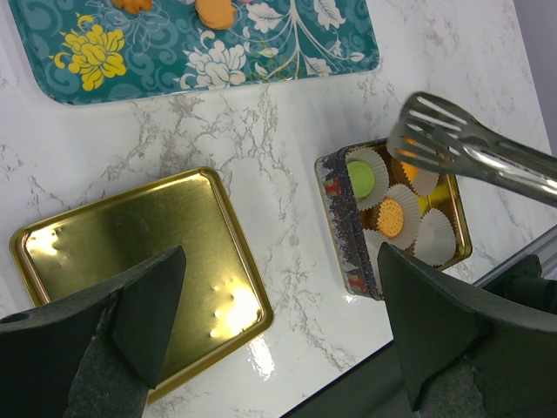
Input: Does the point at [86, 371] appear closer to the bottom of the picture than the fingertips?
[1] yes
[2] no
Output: [1]
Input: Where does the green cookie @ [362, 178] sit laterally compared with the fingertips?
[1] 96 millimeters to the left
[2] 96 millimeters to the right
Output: [2]
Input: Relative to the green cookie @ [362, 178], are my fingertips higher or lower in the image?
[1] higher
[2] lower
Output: [2]
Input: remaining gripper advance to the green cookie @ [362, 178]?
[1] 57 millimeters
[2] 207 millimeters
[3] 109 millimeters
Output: [2]
